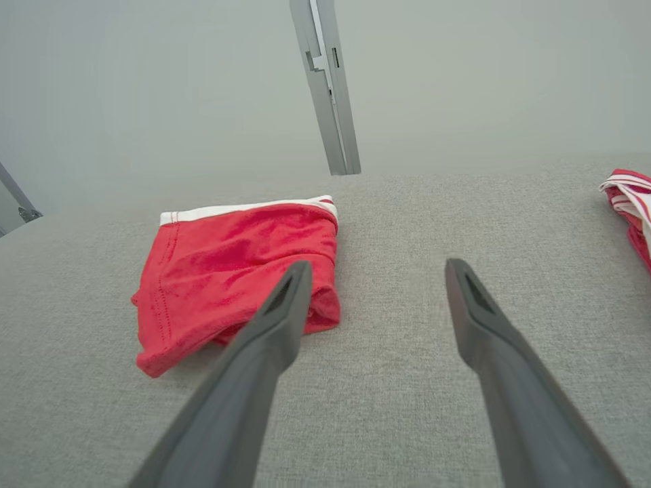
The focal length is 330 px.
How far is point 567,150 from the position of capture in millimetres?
640

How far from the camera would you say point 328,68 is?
0.672 m

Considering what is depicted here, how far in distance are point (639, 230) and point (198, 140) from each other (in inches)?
33.70

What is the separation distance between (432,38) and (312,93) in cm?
26.0

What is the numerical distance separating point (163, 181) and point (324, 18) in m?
0.588

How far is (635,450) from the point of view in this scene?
0.468 feet

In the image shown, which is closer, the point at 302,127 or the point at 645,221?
the point at 645,221

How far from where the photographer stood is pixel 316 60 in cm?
66.9

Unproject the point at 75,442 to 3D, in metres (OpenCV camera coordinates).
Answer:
(-0.160, 0.128, 0.226)

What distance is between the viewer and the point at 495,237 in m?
0.279

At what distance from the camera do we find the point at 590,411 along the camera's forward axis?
6.30 inches

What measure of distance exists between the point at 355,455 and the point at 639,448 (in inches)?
5.61

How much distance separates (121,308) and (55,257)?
0.641ft

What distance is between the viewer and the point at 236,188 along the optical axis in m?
0.508

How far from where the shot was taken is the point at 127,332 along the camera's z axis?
28.9 centimetres

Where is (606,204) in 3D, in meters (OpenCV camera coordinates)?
(0.267, -0.038, 0.287)

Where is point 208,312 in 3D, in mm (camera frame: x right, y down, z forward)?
(-78, 46, 235)

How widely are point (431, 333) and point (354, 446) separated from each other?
0.083 metres

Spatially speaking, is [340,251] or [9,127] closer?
[340,251]

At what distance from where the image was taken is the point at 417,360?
0.206 metres

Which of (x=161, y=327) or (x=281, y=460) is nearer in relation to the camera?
(x=281, y=460)

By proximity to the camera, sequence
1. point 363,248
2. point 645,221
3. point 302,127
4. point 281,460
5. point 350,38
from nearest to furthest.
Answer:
point 281,460 → point 645,221 → point 363,248 → point 350,38 → point 302,127

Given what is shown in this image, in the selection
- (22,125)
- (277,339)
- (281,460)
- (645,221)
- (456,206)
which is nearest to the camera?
(277,339)
